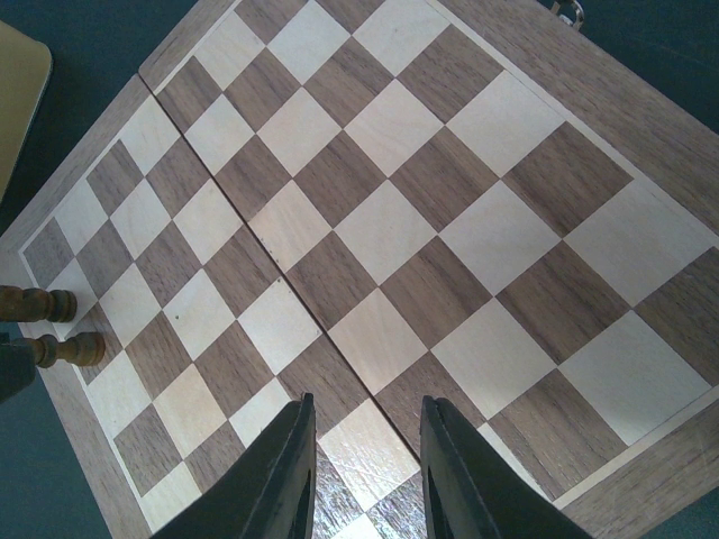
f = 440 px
Input: How far across, left or right, is the checkered wooden chessboard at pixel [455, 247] from the jaws? Roughly is fine.
Output: 3 cm right
Input: How much reach is still needed along the approach axis to get level with the checkered wooden chessboard? Roughly is fine.
Output: 8 cm
Input: How much higher or lower than the tool line is the checkered wooden chessboard, as seen by the wrist camera? Roughly is fine.
Output: 1 cm up
